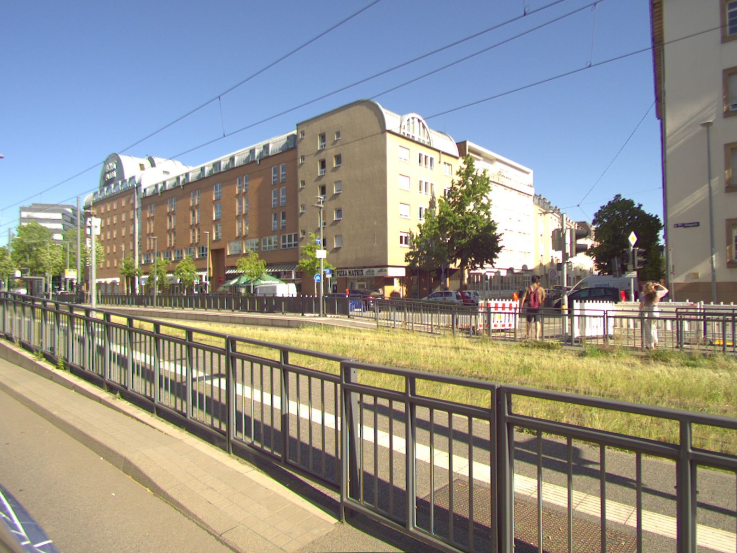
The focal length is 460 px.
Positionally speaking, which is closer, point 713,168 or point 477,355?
point 477,355

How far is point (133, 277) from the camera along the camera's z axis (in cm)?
7057

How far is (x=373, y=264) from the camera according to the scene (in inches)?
1721

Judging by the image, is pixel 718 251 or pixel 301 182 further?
pixel 301 182

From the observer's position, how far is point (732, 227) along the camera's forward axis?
19473 millimetres

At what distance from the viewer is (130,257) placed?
231 feet

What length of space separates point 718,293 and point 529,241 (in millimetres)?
51211

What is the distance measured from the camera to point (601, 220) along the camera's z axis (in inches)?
2131

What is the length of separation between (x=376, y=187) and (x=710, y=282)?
94.8 ft

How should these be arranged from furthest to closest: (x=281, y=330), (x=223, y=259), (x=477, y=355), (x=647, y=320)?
1. (x=223, y=259)
2. (x=281, y=330)
3. (x=647, y=320)
4. (x=477, y=355)

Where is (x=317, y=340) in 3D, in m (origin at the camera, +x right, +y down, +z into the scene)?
(-1.49, 1.81, 13.44)

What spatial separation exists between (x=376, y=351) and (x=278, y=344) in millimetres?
2954

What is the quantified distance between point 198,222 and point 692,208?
61.7 meters

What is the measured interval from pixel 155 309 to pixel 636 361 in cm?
2871

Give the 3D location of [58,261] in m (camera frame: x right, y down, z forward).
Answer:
(-30.78, -1.42, 45.71)

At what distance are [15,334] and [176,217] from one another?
68.5 meters

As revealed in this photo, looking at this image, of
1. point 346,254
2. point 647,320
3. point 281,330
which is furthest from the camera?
point 346,254

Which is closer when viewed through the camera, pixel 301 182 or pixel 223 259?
pixel 301 182

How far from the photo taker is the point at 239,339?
13373 millimetres

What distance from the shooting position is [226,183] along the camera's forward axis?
6288 centimetres

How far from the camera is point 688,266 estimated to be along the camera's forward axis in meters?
20.4

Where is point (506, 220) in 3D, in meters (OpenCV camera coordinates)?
(19.23, -7.54, 64.09)

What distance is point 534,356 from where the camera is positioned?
379 inches
